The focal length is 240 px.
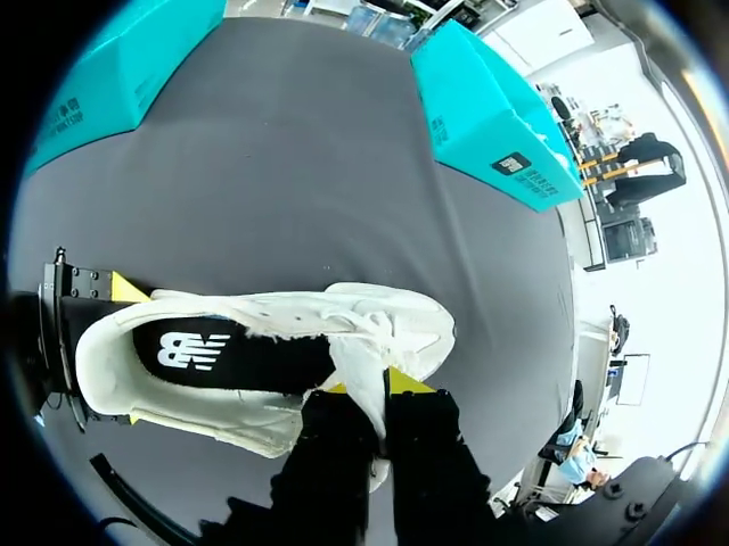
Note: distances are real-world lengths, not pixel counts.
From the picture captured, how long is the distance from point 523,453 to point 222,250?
671 mm

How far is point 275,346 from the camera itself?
15.3 centimetres

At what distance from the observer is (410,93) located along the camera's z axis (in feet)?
1.010

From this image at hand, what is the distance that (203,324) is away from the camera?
0.414 ft

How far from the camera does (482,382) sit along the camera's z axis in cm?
30.8

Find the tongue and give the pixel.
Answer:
(354, 361)

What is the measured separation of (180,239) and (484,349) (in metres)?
0.387

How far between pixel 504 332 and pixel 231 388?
1.214 feet

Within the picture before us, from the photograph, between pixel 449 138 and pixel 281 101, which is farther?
pixel 449 138

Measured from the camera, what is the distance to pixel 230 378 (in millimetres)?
136

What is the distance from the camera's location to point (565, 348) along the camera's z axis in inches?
20.32

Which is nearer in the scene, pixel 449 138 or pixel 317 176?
pixel 317 176

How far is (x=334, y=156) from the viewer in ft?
0.755

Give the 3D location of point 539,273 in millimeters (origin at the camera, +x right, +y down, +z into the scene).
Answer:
(340, -14, 440)

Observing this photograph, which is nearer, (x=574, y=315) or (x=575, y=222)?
(x=574, y=315)

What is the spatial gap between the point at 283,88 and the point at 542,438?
903mm

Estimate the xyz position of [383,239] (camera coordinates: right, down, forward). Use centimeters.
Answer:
(0.1, -4.3, 24.9)

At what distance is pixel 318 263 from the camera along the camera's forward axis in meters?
0.212

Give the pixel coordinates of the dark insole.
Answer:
[251,356]
